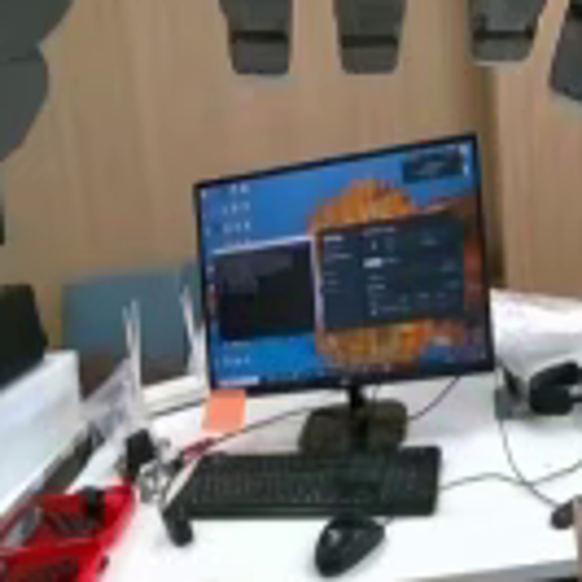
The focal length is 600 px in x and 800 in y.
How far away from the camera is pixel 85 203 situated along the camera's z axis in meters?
2.988

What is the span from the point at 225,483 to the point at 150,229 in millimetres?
2047

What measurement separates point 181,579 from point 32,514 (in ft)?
1.178

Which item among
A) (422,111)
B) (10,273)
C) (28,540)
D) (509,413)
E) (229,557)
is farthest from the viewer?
(10,273)

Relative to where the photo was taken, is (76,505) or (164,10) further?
(164,10)

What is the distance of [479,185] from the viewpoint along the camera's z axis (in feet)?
3.468

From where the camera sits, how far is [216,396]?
3.919 ft

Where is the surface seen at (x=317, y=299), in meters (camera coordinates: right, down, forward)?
(0.052, 0.012, 1.147)

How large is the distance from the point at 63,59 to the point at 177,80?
1.830 ft

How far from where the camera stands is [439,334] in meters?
1.084

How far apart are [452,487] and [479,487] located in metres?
0.040

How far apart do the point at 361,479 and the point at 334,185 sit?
412 mm

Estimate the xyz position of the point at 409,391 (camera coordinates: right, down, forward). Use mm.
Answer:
(257, 164, 1291)

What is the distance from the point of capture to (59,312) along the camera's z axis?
3.063 meters

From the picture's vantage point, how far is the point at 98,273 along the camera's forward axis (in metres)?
3.021

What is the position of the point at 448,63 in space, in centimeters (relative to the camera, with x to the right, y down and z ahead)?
(72.3, -78.7, 269.6)

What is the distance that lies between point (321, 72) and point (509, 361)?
1.869 meters

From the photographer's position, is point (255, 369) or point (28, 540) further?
point (255, 369)

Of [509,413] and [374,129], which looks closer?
[509,413]

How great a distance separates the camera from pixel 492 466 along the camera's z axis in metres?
0.969

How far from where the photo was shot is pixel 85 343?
2917mm

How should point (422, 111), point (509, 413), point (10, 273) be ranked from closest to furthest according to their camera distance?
point (509, 413) → point (422, 111) → point (10, 273)

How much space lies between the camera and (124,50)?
2880mm
